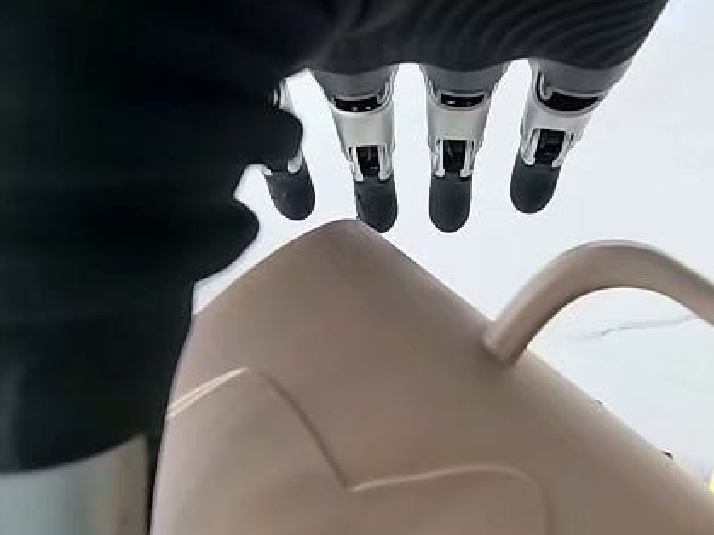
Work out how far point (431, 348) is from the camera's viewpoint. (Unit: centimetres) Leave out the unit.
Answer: 10.9
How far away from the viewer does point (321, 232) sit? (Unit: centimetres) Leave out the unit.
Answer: 11.2
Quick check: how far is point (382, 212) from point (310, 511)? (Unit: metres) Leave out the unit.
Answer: 0.097
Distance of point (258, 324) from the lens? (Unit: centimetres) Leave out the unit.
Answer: 11.0
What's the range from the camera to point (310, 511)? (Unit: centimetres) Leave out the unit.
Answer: 10.1
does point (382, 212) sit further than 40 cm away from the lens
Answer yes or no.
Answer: no
